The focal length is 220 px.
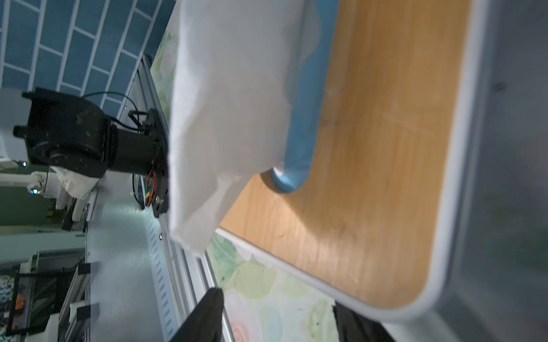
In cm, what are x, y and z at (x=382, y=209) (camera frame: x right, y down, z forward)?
(3.4, 1.1, 6.8)

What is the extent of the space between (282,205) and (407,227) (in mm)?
47

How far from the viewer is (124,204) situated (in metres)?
0.472

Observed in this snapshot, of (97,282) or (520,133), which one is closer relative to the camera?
(520,133)

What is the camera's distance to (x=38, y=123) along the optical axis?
236mm

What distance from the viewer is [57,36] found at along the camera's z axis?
0.437m

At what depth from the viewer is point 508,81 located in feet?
0.335

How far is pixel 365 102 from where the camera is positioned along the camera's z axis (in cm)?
7.4

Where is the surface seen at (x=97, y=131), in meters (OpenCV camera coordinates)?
(-0.227, -0.048, 0.277)

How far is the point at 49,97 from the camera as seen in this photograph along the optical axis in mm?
242

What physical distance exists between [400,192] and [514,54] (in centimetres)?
10.3

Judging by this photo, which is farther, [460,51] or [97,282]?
[97,282]

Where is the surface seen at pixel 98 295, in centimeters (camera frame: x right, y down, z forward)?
(-42.1, 27.9, 51.3)

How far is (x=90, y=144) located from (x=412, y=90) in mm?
339

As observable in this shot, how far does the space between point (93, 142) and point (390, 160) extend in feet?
1.100

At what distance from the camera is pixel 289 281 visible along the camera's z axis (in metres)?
0.168

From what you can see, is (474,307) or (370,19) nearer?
(370,19)

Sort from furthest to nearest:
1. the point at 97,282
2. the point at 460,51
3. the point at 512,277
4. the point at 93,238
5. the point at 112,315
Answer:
the point at 93,238
the point at 97,282
the point at 112,315
the point at 512,277
the point at 460,51

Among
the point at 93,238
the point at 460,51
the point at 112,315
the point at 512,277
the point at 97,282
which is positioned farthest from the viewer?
the point at 93,238

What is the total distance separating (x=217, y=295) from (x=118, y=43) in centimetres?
60.2

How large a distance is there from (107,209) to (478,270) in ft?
2.305

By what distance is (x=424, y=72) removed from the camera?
0.209 feet

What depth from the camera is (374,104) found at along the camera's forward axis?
72 millimetres
